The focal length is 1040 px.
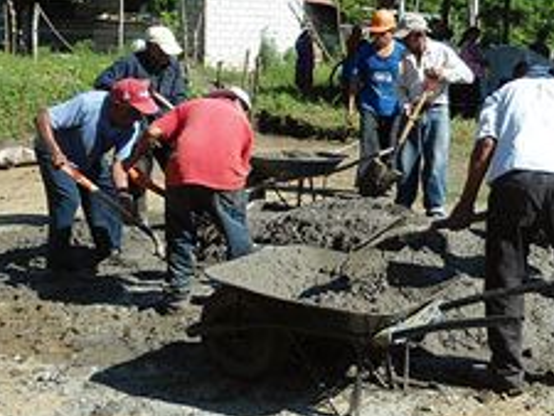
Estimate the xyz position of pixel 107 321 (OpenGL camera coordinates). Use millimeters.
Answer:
(-960, -641, -6206)

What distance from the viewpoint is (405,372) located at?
4.90 meters

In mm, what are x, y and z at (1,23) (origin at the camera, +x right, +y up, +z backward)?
(-6981, 4743, -27355)

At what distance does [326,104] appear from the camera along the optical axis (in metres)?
17.5

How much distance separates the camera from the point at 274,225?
7.14 meters

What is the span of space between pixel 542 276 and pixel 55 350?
2751 mm

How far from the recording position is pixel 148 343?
578 cm

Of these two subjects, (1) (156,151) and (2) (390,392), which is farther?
(1) (156,151)

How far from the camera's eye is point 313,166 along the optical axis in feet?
26.8

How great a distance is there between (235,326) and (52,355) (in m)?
1.25

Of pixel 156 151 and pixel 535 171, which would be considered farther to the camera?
pixel 156 151

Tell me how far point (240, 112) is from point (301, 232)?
124cm

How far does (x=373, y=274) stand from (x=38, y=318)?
2037mm

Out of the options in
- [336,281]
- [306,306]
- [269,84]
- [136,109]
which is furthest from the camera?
[269,84]

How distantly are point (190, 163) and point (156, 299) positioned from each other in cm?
119

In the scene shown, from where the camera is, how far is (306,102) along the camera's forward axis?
1765 cm

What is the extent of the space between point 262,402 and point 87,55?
1691 cm

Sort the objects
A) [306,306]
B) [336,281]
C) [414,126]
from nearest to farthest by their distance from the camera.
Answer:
1. [306,306]
2. [336,281]
3. [414,126]

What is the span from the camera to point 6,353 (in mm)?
5782

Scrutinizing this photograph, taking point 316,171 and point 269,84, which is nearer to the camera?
point 316,171

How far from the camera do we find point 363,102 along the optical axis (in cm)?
851

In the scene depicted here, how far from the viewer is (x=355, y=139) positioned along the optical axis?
48.3 ft

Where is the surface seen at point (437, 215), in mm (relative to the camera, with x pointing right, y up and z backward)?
(1243, -58, -8044)
